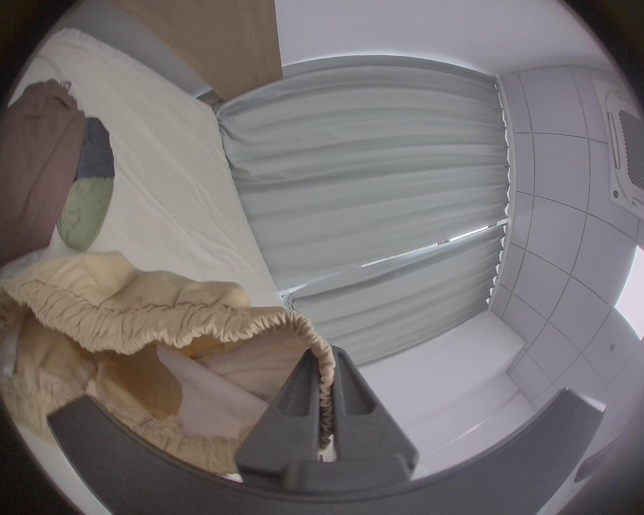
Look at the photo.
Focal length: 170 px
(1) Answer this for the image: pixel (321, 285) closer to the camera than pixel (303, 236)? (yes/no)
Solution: no
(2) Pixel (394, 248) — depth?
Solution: 1.33 m
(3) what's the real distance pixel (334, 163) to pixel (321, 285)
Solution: 0.91 m
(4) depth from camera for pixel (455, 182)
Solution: 1.15 m
